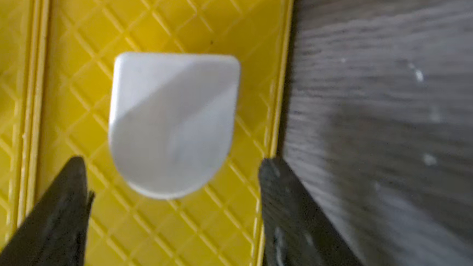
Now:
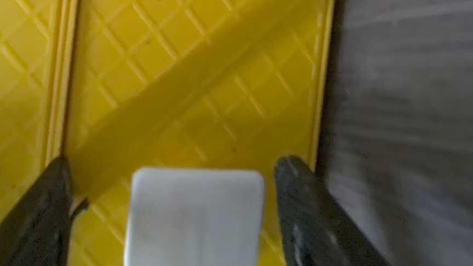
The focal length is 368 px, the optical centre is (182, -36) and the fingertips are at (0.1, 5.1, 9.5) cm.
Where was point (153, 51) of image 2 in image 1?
out of view
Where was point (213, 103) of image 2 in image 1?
out of view
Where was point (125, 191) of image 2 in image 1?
[108, 79]
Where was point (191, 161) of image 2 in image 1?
[171, 49]
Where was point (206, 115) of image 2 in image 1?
[185, 9]
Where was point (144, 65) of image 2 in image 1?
out of view
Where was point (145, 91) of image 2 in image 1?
out of view
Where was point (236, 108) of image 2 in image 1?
[213, 2]
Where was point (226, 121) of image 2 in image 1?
[204, 15]
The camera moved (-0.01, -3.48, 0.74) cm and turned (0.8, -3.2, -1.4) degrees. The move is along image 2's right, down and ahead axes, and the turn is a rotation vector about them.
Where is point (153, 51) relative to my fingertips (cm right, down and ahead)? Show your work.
Same point in image 1: out of view, so can't triangulate
Depth ~ 10.0 cm
Right of the camera ~ -0.8 cm
Down from the camera ~ 2.2 cm
Offset = (right, down, depth) - fingertips = (-0.8, 2.2, 10.0) - (0.1, 5.1, 9.5) = (-0.9, -2.9, 0.5) cm
Would closing now pinch that exact spot? no
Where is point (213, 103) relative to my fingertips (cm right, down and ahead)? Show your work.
Same point in image 1: out of view, so can't triangulate
Depth ~ 10.3 cm
Right of the camera ~ 0.9 cm
Down from the camera ~ 3.6 cm
Offset = (right, down, depth) - fingertips = (0.9, 3.6, 10.3) - (0.1, 5.1, 9.5) = (0.8, -1.5, 0.8) cm
Would closing now pinch that exact spot? maybe
